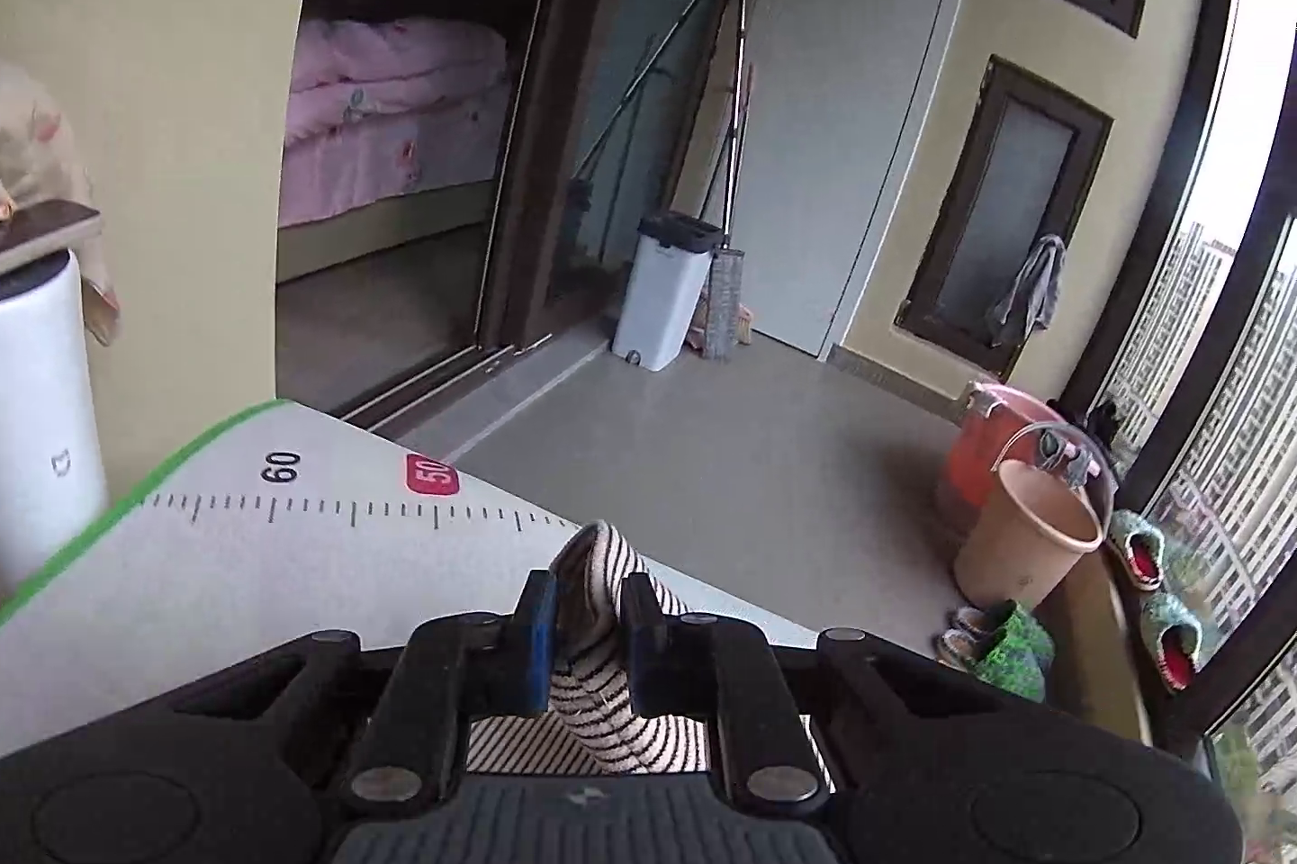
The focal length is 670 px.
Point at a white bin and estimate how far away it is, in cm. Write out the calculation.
Pixel: (674, 246)
Edge pixels: (629, 278), (696, 303)
Apparent span = sqrt((696 - 629)^2 + (303 - 278)^2) = 72 px
Physical span ≈ 19.0 cm
Depth = focal length * physical span / apparent span = 670 * 19.0 / 72 = 176.8 cm
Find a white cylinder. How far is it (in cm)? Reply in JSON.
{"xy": [19, 490], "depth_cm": 27.2}
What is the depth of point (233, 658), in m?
0.280
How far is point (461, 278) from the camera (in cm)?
194.2
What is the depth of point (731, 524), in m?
1.344
